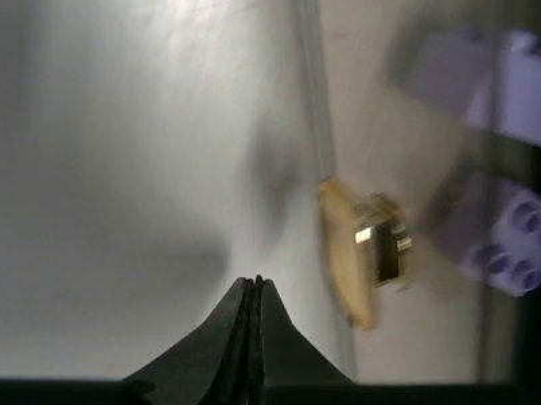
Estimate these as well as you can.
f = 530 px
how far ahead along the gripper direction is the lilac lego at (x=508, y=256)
17 mm
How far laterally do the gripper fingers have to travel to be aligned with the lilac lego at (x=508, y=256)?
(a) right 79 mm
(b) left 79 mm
(a) right 79 mm
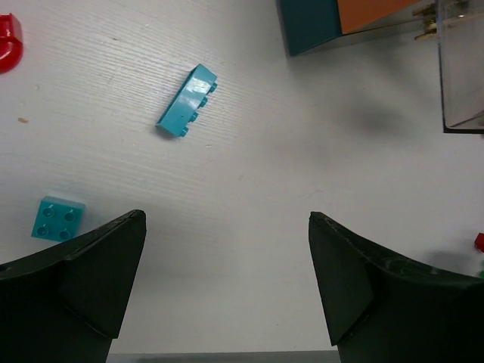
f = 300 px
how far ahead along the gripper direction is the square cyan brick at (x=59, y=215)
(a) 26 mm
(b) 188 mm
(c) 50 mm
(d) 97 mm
(c) 50 mm
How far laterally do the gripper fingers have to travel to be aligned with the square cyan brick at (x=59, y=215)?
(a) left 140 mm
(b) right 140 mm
(a) left 140 mm
